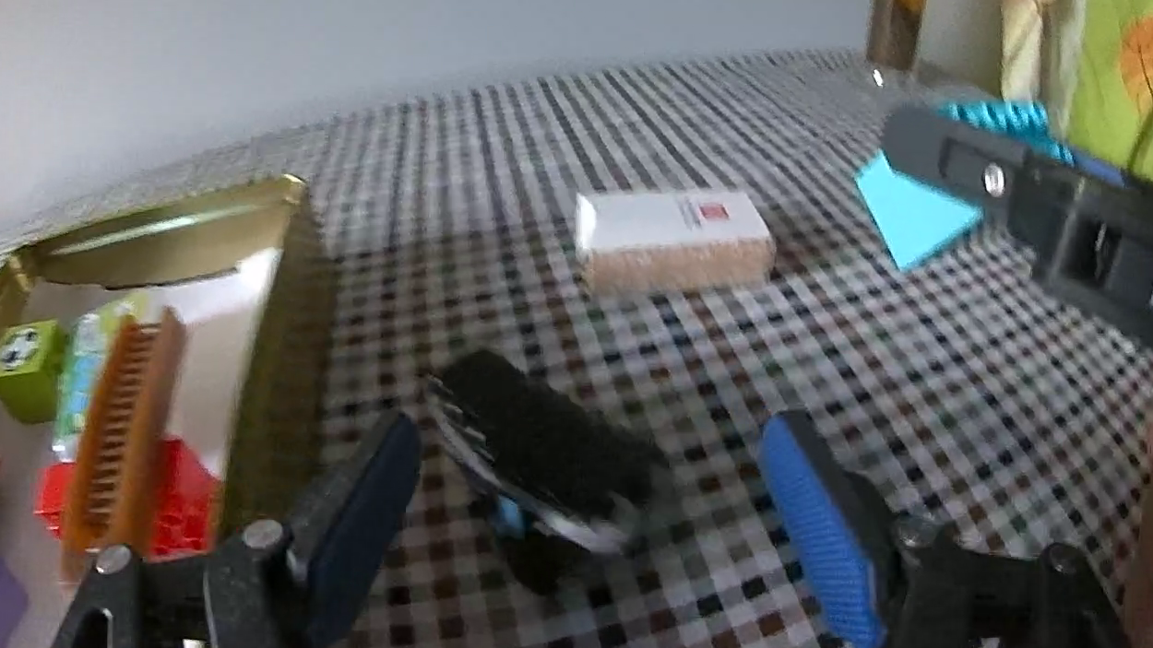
(1) What's the range from the camera to the brown comb @ (x=122, y=436)? Answer in centimeters. No need to be exact. Write numbers in words.
Solution: Eleven centimetres.
(2) How long is the white box @ (x=675, y=238) in reality? Answer in centimeters. No need to be exact. Write numbers in words.
Solution: Eight centimetres.
(3) What distance separates the white box @ (x=675, y=238) from the gold tin @ (x=288, y=279)? Answer in centimeters. No need to be exact. Write numbers in words.
Solution: Fifteen centimetres.
(4) which one closer to camera, the gold tin @ (x=288, y=279) or the red block @ (x=182, y=496)?
Solution: The red block.
